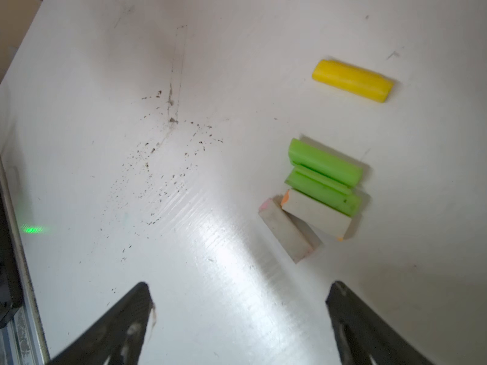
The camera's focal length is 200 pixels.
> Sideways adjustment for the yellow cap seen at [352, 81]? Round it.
Right by 0.07 m
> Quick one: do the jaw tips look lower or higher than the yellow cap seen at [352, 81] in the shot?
Lower
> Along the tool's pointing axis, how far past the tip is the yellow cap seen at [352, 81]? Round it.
~0.06 m
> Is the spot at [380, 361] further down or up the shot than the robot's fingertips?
Down
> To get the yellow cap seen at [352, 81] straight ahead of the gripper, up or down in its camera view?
Up
